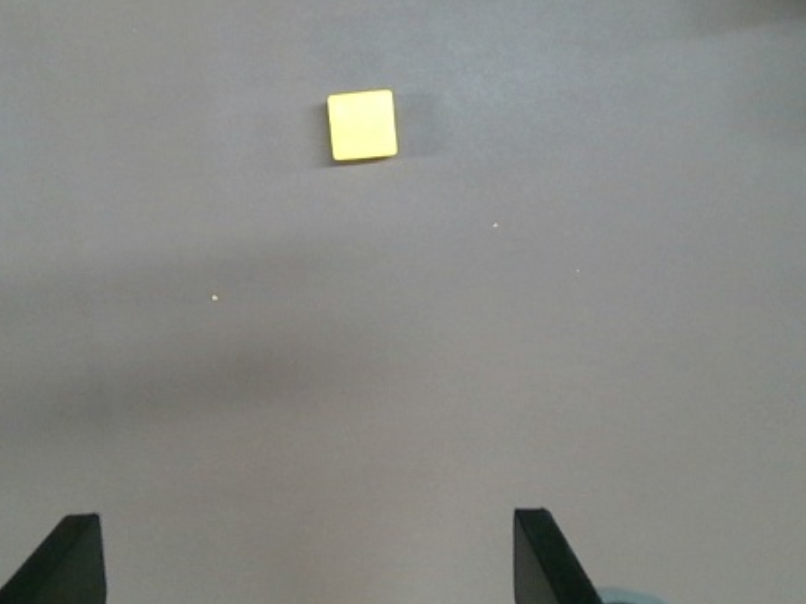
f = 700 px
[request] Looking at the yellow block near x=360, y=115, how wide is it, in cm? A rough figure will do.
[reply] Approximately 5 centimetres.
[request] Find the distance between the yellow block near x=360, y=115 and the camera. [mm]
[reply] Approximately 522 millimetres.
